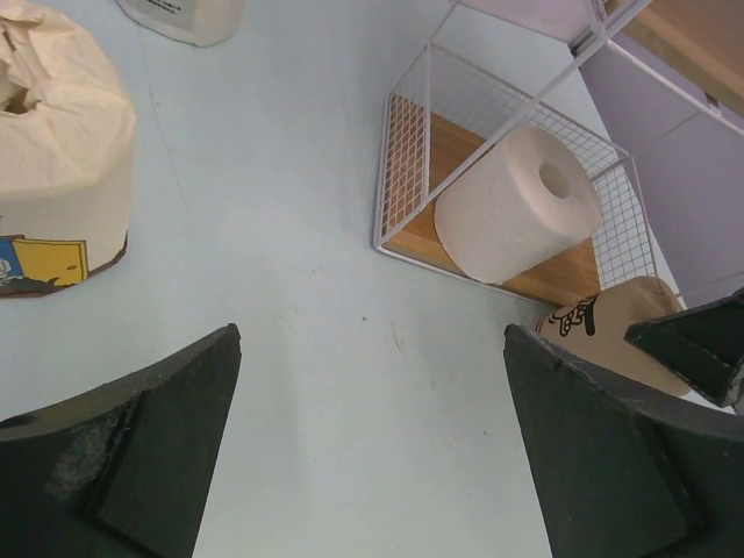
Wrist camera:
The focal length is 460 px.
[request] If the white-wrapped roll located at 68,119 and the bare white roll located at 526,204 swapped places, which way would the white-wrapped roll located at 68,119 have to move across the image, left or right?
[reply] right
[request] Which side edge of the image is the bare white roll located at 526,204 not nearer to than the white-wrapped roll located at 68,119, left or right?
[reply] left
